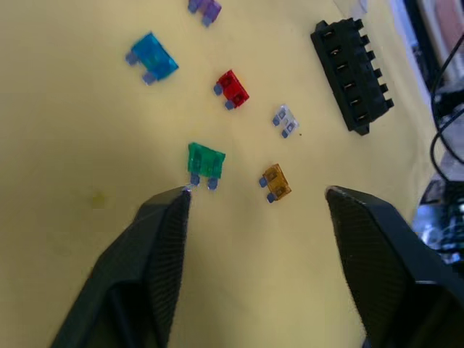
If the green fuse located at (205, 159) were turned to face the amber fuse located at (277, 180), would it be facing to the left or right in the photo?
A) right
B) left

A

If you reflected this image in a mirror held along its side edge, would the reflection show the green fuse located at (205, 159) to the left or right of the amber fuse located at (277, 180)?
A) right
B) left

A

